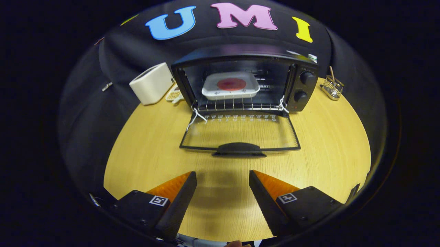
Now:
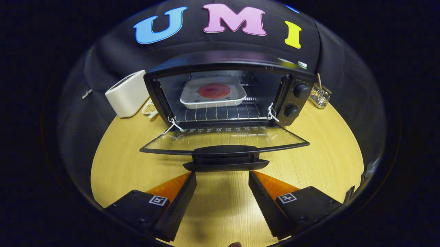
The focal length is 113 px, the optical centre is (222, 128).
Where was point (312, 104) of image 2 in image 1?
[326, 95]
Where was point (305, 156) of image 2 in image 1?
[316, 145]
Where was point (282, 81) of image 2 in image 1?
[289, 70]
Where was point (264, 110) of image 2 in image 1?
[278, 97]
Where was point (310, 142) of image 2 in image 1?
[322, 132]
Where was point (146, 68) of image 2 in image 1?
[167, 60]
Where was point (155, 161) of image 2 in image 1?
[178, 141]
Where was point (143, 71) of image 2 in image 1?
[165, 63]
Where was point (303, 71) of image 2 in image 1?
[310, 62]
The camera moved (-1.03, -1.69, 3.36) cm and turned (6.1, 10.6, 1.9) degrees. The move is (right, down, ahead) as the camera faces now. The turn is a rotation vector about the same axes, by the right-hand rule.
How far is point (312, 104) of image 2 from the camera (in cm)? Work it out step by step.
Match in image 1: (326, 95)
Lens distortion: too large to triangulate
Depth ≈ 37.0 cm
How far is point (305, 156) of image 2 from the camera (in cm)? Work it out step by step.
Match in image 1: (316, 145)
Lens distortion: too large to triangulate
Depth ≈ 22.1 cm
